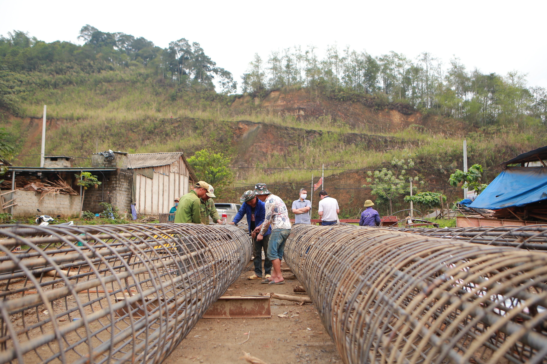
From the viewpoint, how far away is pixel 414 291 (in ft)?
11.1

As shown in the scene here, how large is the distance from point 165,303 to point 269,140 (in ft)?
105

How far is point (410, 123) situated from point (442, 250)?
44.8m

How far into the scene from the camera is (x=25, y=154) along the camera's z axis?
115ft

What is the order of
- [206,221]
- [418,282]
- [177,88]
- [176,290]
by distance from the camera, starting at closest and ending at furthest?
[418,282]
[176,290]
[206,221]
[177,88]

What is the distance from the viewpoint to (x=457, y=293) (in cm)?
267

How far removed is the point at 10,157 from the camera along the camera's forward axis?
12.1 metres

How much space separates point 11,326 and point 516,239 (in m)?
3.87

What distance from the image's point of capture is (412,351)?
2.60 meters

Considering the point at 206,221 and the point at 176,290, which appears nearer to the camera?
the point at 176,290

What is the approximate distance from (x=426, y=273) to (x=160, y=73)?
5933 centimetres

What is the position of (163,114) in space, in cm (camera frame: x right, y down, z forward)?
(-1293, -801, 3991)

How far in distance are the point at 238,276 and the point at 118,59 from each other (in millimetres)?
68419

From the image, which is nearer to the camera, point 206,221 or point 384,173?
point 206,221

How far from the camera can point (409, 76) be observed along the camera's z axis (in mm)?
51219

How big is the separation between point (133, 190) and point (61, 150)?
23.1m

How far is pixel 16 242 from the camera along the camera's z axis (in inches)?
63.5

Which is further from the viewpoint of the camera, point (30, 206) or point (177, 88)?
point (177, 88)

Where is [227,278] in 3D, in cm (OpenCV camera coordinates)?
(-62, 130, 457)

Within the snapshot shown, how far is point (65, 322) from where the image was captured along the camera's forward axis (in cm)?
407

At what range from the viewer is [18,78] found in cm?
4766

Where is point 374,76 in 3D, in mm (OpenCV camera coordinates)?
(15346, -16050, 51344)

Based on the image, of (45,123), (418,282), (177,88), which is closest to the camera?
(418,282)
